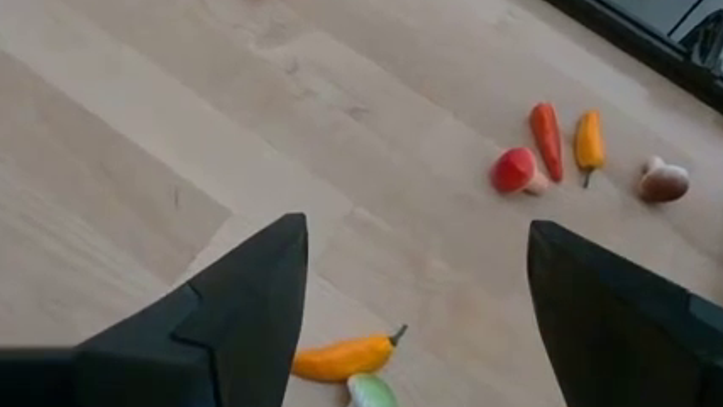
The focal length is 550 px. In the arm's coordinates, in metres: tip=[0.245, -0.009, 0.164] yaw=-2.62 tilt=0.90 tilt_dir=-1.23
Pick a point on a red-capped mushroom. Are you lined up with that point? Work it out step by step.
Red-capped mushroom: at (513, 175)
Going straight down, the gripper lands at: (315, 365)
Offset right in the image ≈ 0.113 m
Offset up in the image ≈ 0.109 m
Image right, in the arm's axes = (cos(yaw), sin(yaw)) = (cos(-2.62), sin(-2.62)) = (-0.867, -0.498)
Image up, in the arm's axes = (-sin(yaw), cos(yaw)) = (0.498, -0.867)
Move = offset right * image right + offset up * image up = 0.113 * (-0.867, -0.498) + 0.109 * (0.498, -0.867) = (-0.044, -0.151) m
Target = tip + move = (0.245, -0.009) + (-0.044, -0.151) = (0.201, -0.160) m
Distance to move = sqrt((-0.044)^2 + (-0.151)^2) = 0.157 m
Lined up (within 0.02 m)? 0.157 >= 0.02, so no
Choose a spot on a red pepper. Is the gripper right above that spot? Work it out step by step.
Red pepper: at (544, 117)
Going straight down, the gripper lands at: (315, 365)
Offset right in the image ≈ 0.145 m
Offset up in the image ≈ 0.160 m
Image right, in the arm's axes = (cos(yaw), sin(yaw)) = (cos(-2.62), sin(-2.62)) = (-0.867, -0.498)
Image up, in the arm's axes = (-sin(yaw), cos(yaw)) = (0.498, -0.867)
Move = offset right * image right + offset up * image up = 0.145 * (-0.867, -0.498) + 0.160 * (0.498, -0.867) = (-0.046, -0.211) m
Target = tip + move = (0.245, -0.009) + (-0.046, -0.211) = (0.199, -0.220) m
Distance to move = sqrt((-0.046)^2 + (-0.211)^2) = 0.216 m
Lined up (within 0.02 m)? 0.216 >= 0.02, so no
